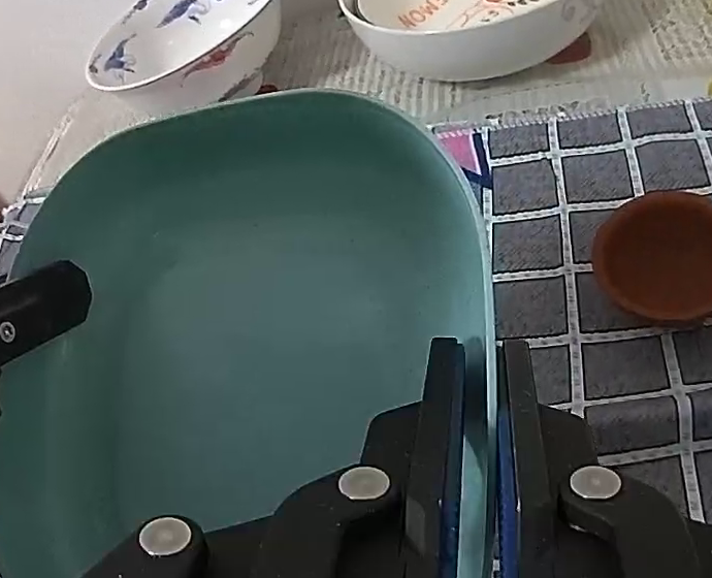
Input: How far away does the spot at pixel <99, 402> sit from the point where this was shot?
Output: approx. 16.8 cm
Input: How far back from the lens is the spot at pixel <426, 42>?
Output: approx. 35.5 cm
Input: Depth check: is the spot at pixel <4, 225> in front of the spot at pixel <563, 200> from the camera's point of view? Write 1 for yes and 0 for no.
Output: 0
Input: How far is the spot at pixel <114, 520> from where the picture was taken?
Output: approx. 15.7 cm
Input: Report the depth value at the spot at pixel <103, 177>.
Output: approx. 16.9 cm
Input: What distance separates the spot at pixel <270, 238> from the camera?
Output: approx. 15.6 cm
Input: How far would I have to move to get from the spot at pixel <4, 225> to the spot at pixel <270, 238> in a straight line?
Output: approx. 46.3 cm
